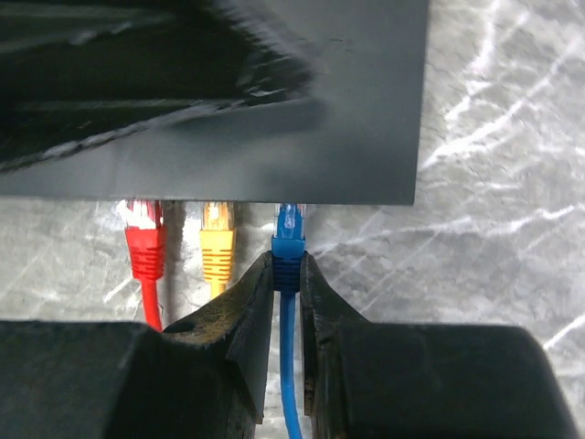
Prompt: Guess how far the spot at 476,219 is from the lens. I need it in centimeters.
Response: Along the camera's viewing axis, the spot at 476,219 is 15.8 centimeters out.

Prompt: how far is the spot at 545,29 from the spot at 491,95 in real life
I need it in centimeters.
Response: Between the spot at 491,95 and the spot at 545,29, the distance is 3.2 centimeters.

Prompt: Compared with the spot at 387,25, is the spot at 536,25 farther from the camera? Answer yes or no.
Response: yes

Prompt: Please tell me the depth of the spot at 491,95 as seen from the camera. I need it in centimeters.
Response: The spot at 491,95 lies at roughly 14.7 centimeters from the camera.

Prompt: How far does the spot at 476,219 sit from the spot at 387,25? I need it in centimeters.
Response: The spot at 387,25 and the spot at 476,219 sit about 9.0 centimeters from each other.

Prompt: How far does the spot at 545,29 lie from the point of view of this shot? I need it in centimeters.
Response: The distance from the camera to the spot at 545,29 comes out to 14.3 centimeters.

Prompt: depth check: the spot at 538,184 beyond the spot at 140,76? Answer yes or no.
Response: yes

Prompt: What's the length of the vector from the spot at 536,25 to the spot at 538,184? I need it in centimeters.
Response: The spot at 536,25 and the spot at 538,184 are 6.4 centimeters apart.

